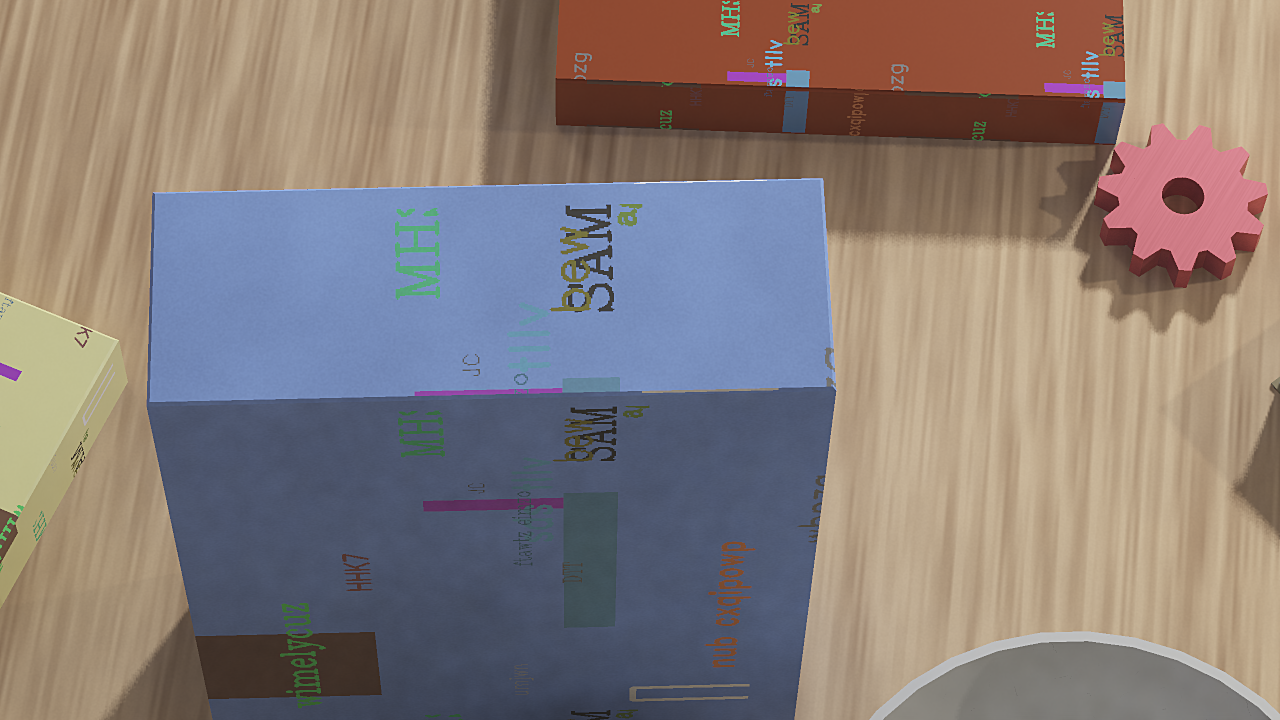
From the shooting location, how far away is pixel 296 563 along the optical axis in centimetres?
103.7

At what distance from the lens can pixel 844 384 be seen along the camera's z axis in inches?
47.53

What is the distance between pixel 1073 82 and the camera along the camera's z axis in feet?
4.025

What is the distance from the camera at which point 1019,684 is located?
1128 millimetres

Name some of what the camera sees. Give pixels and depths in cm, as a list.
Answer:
- gear [1169,229]: 122.1 cm

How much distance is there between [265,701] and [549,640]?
8.8 centimetres

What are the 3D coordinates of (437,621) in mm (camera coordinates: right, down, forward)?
(-54, 70, 1073)

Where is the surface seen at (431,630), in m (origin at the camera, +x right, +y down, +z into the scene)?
(-0.056, 0.073, 1.078)

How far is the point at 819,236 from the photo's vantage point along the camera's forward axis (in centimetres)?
97.8

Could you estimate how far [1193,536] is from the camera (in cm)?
118.6

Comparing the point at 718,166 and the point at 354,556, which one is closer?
the point at 354,556

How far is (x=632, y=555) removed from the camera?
1.040 metres

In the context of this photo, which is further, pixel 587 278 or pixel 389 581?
pixel 389 581

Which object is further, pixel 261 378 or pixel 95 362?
pixel 95 362

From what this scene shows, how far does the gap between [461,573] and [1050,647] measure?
179mm

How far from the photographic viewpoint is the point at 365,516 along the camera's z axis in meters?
1.013

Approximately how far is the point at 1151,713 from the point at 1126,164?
0.622ft

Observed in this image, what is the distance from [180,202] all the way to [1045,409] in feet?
1.082
